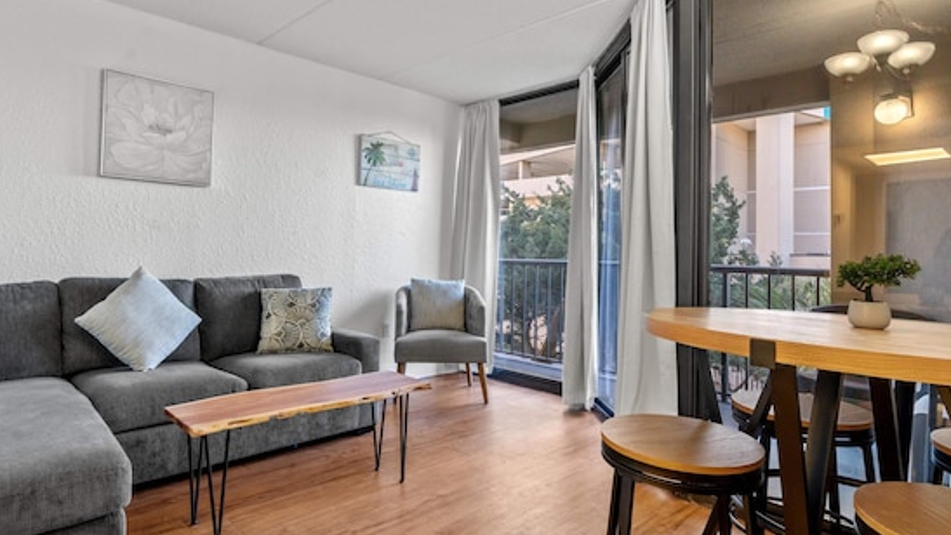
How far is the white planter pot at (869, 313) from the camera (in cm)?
131.0
